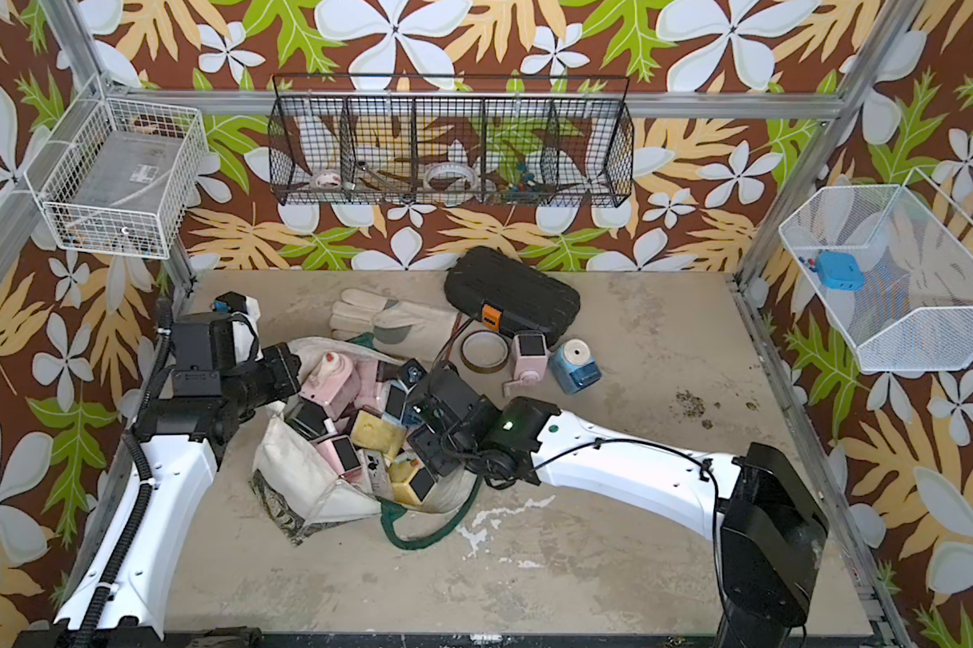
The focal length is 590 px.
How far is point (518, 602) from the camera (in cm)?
83.4
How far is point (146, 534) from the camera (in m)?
0.47
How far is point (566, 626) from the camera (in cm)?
81.5
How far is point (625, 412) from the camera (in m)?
1.03
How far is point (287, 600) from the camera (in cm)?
83.5
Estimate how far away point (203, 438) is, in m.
0.55
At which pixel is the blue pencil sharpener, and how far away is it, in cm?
(575, 368), 100.7 cm
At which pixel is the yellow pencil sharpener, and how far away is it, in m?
(367, 429), 0.876 m
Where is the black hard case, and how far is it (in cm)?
(542, 307), 109.5 cm
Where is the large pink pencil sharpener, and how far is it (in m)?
(330, 382), 0.845 m
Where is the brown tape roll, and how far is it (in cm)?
(484, 350), 109.2 cm
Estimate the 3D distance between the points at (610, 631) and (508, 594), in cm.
14.5
